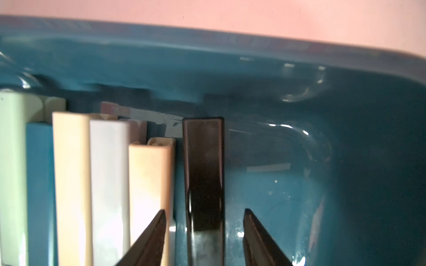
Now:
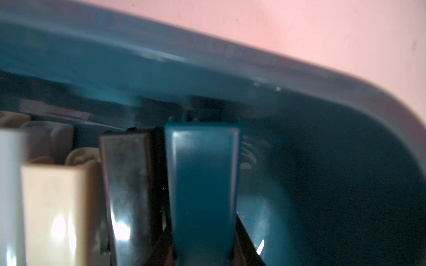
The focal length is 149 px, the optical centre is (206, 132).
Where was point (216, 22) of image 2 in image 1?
[257, 16]
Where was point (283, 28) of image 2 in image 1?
[321, 10]
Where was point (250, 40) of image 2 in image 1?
[289, 27]
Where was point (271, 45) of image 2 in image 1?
[311, 28]
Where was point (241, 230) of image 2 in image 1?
on the gripper
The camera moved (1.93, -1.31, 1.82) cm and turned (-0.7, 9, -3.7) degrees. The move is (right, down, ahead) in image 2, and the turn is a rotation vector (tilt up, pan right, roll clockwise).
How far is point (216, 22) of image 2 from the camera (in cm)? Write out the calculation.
In image 1: (257, 16)
Lens distortion: small, but non-square pixels can throw off triangulation
Depth by eye ~ 10.3 cm
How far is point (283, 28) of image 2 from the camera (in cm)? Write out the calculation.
In image 1: (321, 10)
Lens distortion: small, but non-square pixels can throw off triangulation
Depth by eye ~ 10.6 cm
